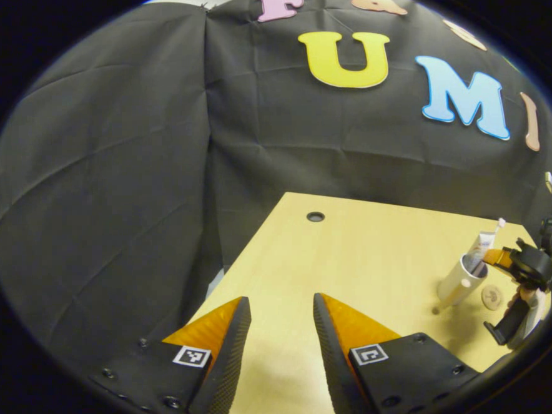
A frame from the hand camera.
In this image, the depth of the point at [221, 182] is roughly 980 millimetres.
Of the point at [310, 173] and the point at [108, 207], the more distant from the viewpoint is the point at [310, 173].
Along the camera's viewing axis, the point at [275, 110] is 739 millimetres out.
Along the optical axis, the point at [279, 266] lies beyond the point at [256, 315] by 127 millimetres.
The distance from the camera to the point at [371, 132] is 636 millimetres.
